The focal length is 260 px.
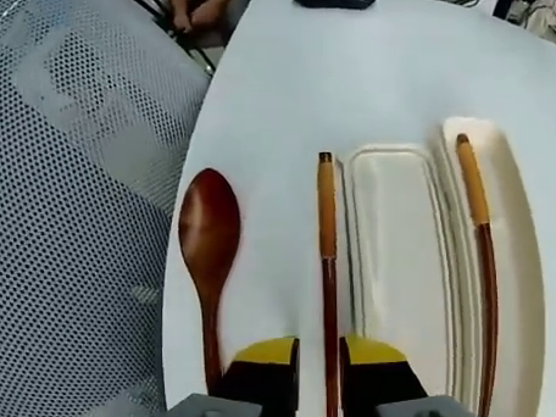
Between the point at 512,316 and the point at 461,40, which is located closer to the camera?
the point at 512,316

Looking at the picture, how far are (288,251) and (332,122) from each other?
0.090 m

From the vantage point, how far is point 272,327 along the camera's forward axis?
12.5 cm

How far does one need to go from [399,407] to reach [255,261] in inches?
4.10

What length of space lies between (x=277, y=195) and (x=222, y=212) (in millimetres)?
34

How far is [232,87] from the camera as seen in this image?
0.197 metres

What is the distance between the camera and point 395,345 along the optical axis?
0.108 metres

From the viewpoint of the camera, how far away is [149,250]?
0.560 feet

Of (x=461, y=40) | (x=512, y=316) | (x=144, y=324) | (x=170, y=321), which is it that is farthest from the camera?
(x=461, y=40)

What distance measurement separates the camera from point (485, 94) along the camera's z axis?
15.0cm

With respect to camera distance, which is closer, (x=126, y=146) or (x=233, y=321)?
(x=233, y=321)

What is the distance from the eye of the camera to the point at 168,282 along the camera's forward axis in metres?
0.147

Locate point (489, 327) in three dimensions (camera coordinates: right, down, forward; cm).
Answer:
(11.0, 6.3, 9.1)

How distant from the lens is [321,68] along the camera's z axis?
186mm

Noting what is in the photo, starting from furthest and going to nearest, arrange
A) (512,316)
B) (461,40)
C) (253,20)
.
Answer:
(253,20) → (461,40) → (512,316)

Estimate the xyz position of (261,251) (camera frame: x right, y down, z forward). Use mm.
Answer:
(-9, 24, 141)

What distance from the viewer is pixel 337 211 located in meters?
0.140

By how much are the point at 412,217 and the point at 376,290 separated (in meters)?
0.046

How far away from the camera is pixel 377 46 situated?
0.187 m

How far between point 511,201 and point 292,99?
165 millimetres

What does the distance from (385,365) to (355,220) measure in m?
0.080

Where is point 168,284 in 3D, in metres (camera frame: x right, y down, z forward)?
(-0.069, 0.046, 0.146)

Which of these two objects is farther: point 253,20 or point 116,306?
point 253,20
